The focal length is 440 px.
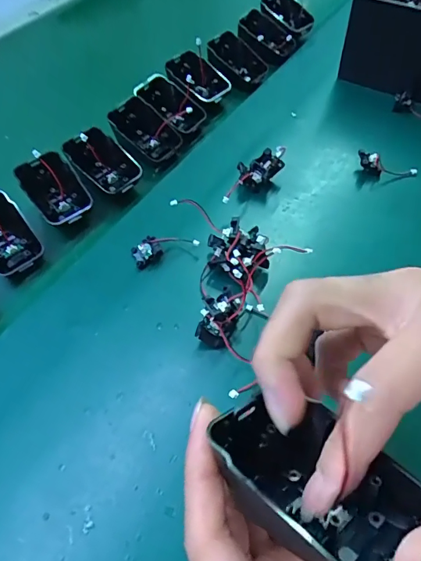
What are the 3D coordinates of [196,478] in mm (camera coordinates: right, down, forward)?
(-5, 71, 158)

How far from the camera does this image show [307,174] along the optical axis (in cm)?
40.5

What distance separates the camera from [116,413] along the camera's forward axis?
284mm

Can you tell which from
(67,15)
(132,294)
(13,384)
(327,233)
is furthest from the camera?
(67,15)

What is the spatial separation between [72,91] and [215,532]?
1.263 m

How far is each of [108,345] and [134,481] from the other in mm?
95

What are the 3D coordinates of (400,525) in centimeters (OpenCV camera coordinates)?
(6.2, 8.0, 14.4)

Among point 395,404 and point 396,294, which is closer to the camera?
point 395,404

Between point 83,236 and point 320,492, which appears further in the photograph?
point 83,236

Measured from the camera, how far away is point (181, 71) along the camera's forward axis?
1.588 ft

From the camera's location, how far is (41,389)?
0.296 meters

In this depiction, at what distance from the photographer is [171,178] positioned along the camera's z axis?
0.421 metres

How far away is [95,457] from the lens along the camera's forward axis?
26.8 centimetres

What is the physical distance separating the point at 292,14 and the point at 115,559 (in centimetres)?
63.5

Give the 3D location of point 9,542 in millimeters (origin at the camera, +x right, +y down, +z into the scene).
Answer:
(-111, 145, 243)

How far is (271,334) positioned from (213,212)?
0.240 meters

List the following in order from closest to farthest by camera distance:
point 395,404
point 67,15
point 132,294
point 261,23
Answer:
point 395,404 → point 132,294 → point 261,23 → point 67,15

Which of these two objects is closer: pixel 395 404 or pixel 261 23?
pixel 395 404

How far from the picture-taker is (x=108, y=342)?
31.6cm

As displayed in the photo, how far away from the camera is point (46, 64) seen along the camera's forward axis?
1134 mm

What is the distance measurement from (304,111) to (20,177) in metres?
0.289

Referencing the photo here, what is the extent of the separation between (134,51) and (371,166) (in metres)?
0.885

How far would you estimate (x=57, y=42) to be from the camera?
3.577ft
